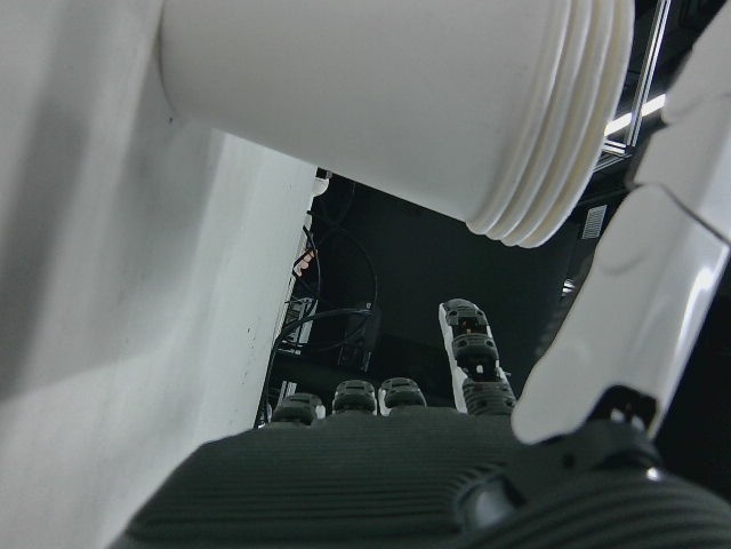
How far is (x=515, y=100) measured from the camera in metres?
0.134

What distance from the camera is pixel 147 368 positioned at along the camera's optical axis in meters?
0.202

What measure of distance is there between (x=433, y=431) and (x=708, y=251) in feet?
0.169

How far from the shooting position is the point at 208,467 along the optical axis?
84mm

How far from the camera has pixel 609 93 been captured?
5.33 inches

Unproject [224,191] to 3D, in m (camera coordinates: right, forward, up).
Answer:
(-0.065, 0.242, 0.040)

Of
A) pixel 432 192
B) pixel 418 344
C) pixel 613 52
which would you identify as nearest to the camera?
pixel 613 52

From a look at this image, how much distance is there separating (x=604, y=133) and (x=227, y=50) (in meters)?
0.103

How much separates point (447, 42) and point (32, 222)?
4.15 inches

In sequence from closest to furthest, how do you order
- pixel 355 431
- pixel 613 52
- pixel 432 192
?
pixel 355 431, pixel 613 52, pixel 432 192

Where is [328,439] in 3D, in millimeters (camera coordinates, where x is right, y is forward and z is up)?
(-7, 91, -28)

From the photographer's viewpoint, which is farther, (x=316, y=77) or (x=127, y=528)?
(x=316, y=77)

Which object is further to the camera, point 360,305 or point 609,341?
point 360,305

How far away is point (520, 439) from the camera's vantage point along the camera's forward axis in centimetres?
8.5

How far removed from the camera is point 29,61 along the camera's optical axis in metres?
0.100

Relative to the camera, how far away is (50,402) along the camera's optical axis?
138 mm

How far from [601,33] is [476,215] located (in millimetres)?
57

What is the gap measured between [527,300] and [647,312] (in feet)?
2.118

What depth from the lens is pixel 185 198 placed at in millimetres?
198

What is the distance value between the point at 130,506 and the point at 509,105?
212 millimetres

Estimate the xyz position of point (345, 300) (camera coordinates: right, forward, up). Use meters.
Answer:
(-0.029, 0.721, -0.030)

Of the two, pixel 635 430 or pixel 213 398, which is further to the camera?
pixel 213 398

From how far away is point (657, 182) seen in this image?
0.261 feet
